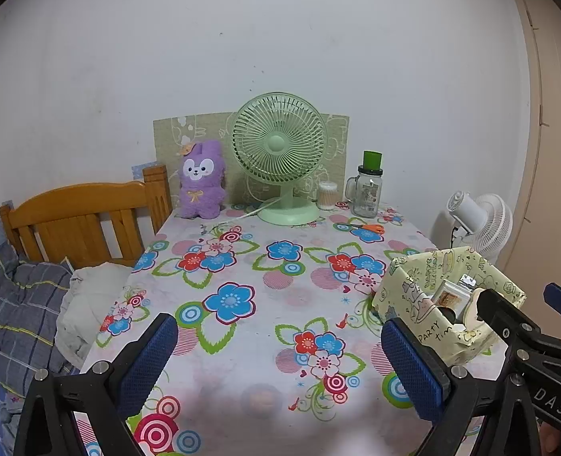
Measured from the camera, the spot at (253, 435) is 7.2 inches away.
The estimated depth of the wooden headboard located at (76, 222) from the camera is 26.3 inches.
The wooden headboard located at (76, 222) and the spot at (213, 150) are 23.2 inches apart.
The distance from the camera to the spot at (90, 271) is 20.6 inches.
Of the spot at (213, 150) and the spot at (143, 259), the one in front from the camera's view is the spot at (143, 259).
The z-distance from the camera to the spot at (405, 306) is 10.5 inches.
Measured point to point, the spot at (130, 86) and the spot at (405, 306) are 34.0 inches apart.
